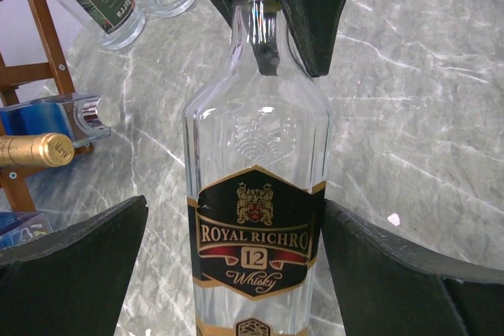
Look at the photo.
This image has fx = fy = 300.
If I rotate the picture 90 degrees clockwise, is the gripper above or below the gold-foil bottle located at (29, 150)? below
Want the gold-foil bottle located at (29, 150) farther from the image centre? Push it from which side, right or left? right
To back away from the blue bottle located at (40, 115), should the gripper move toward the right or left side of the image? right
